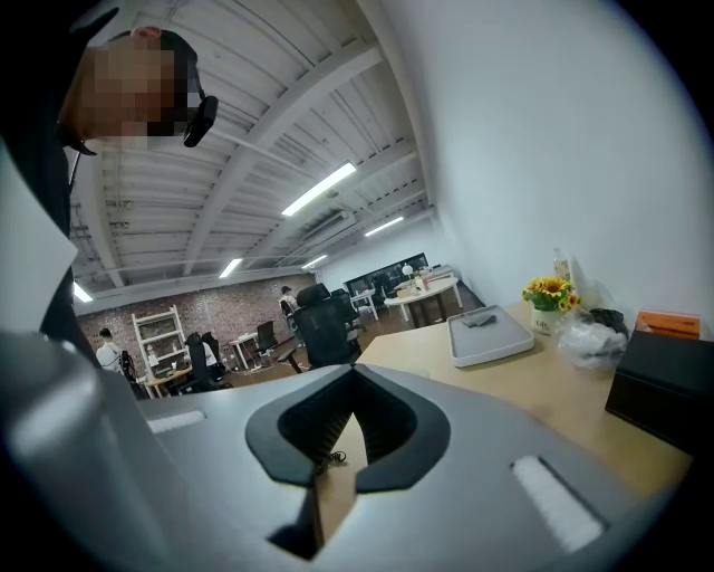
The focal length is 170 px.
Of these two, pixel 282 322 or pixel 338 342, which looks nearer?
pixel 338 342

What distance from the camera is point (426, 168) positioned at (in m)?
2.533

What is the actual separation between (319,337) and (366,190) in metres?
3.267

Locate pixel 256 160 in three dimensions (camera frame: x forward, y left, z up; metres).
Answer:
(1.389, 1.083, 1.313)

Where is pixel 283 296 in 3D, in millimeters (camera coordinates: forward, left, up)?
(4079, 1890, -316)

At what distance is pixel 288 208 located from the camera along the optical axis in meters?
2.103

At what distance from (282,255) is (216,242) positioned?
5.693 feet

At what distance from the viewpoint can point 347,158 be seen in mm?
2293

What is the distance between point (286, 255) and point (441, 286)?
4076mm

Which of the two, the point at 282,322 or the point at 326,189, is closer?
the point at 326,189

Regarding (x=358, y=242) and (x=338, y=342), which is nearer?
(x=338, y=342)

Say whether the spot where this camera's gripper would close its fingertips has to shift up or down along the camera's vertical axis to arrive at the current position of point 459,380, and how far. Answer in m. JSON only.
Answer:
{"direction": "down", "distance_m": 0.217}

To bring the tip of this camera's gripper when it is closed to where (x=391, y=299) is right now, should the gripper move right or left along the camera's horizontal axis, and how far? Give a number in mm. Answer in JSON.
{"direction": "right", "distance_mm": 431}

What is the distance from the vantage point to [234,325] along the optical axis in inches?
163.65

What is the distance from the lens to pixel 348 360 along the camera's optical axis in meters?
1.464

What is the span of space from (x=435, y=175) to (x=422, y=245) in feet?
7.254

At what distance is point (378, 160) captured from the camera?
240.4cm

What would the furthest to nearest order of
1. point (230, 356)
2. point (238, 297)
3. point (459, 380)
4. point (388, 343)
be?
point (238, 297) → point (230, 356) → point (388, 343) → point (459, 380)

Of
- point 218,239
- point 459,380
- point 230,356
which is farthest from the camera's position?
point 230,356

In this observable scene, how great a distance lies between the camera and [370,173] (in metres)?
2.502

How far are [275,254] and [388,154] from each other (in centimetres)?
367.8

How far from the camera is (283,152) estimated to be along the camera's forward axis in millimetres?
1749

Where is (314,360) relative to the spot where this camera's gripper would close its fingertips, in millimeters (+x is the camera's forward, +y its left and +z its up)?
(1415, 420, -682)

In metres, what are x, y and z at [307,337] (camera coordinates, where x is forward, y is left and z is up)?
(1.533, 0.485, -0.513)

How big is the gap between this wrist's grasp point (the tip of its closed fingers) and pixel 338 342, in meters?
1.482

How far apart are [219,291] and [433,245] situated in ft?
20.157

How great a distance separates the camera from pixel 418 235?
436.0 cm
